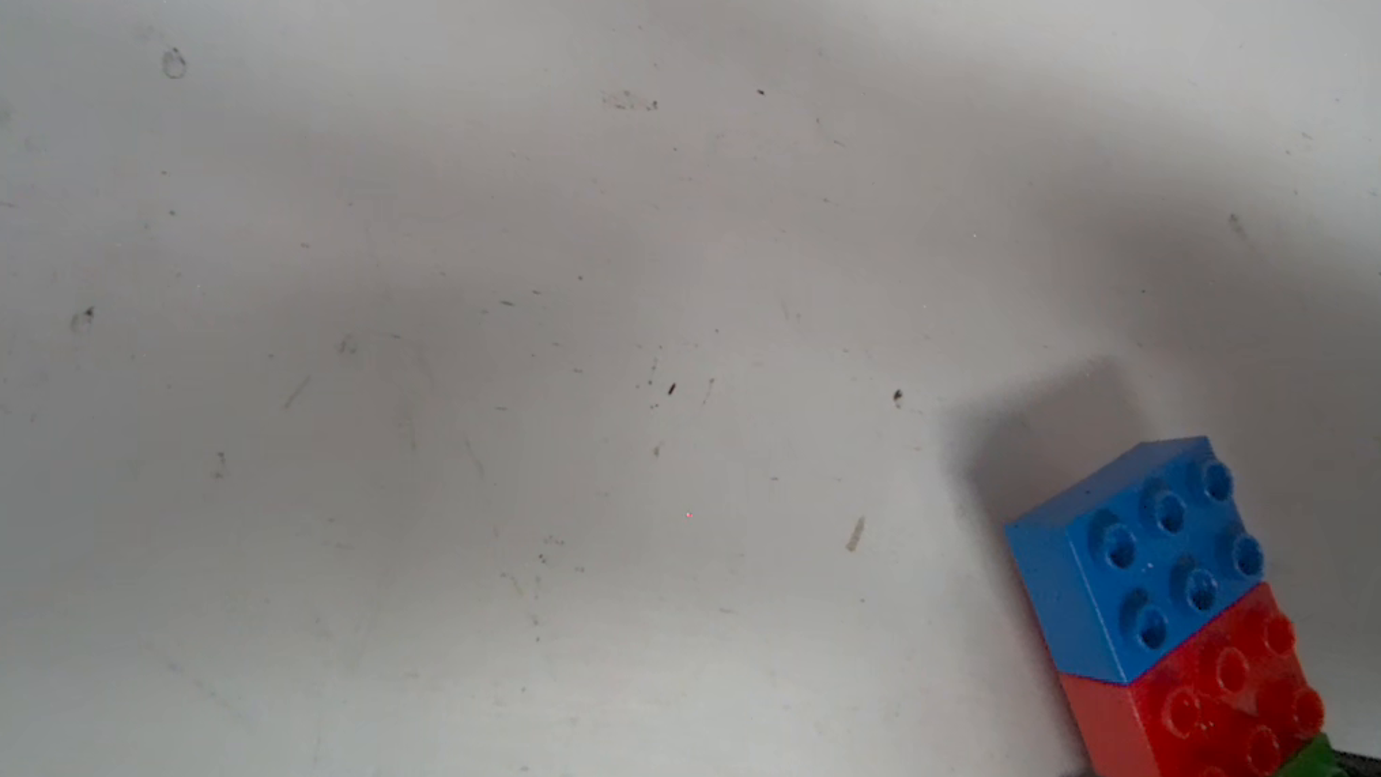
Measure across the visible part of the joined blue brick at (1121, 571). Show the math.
Physical size ≈ 5.2 cm
Opposite edges: (1039, 622), (1234, 503)
Size in the image = √((1234 − 1039)² + (622 − 503)²) = 228 px
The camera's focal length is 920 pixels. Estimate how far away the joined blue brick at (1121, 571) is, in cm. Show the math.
Distance from the camera = focal length × physical size ÷ size in the image = 920 × 5.2 ÷ 228 = 21.0 cm
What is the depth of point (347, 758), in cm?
16.4
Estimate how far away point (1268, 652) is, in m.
0.200
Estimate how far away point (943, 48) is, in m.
0.255
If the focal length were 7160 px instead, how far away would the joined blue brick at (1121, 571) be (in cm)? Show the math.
Distance from the camera = focal length × physical size ÷ size in the image = 7160 × 5.2 ÷ 228 = 163.3 cm
